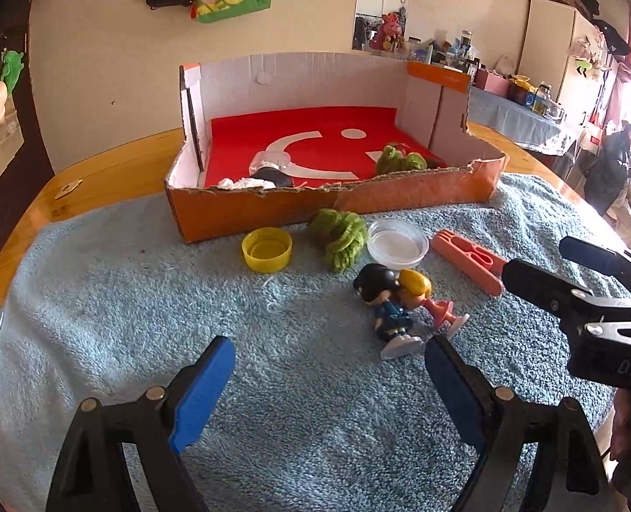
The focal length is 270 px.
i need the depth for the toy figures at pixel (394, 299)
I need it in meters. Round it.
0.13 m, roughly.

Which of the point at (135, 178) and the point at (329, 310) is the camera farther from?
The point at (135, 178) lies farther out.

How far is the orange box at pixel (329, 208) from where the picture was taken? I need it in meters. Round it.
Looks like 0.17 m.

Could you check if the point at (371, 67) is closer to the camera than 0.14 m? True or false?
False.

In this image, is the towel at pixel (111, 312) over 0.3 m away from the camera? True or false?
False.

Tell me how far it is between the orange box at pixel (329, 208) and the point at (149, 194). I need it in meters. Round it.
About 0.19 m.

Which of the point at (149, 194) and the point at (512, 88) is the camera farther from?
The point at (512, 88), I'd say.

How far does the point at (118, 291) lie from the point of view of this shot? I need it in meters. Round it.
It's roughly 0.14 m from the lens.

